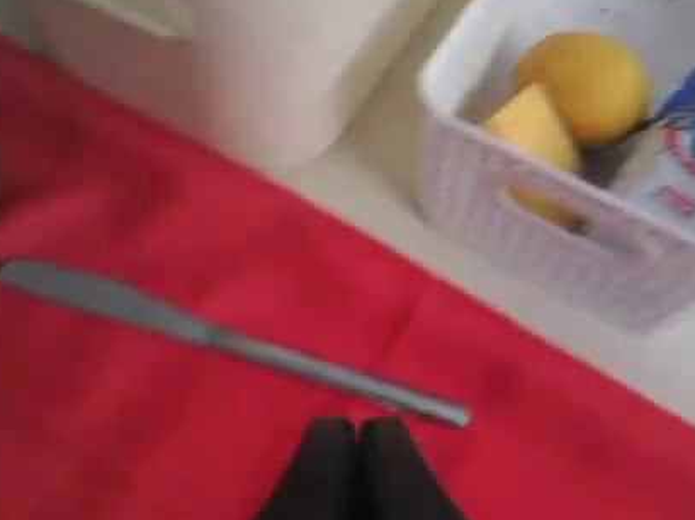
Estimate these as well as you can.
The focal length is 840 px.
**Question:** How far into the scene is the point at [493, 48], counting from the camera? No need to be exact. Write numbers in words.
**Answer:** four hundred one millimetres

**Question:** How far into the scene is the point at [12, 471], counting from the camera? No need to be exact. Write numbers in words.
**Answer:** three hundred sixteen millimetres

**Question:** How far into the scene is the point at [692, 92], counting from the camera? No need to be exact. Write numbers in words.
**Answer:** three hundred seventy-seven millimetres

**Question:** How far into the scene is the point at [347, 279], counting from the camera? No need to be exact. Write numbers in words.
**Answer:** three hundred sixty-two millimetres

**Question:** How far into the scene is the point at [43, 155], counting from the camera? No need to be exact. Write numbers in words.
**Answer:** three hundred eighty-one millimetres

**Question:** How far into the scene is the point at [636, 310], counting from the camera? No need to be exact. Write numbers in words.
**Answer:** three hundred forty-nine millimetres

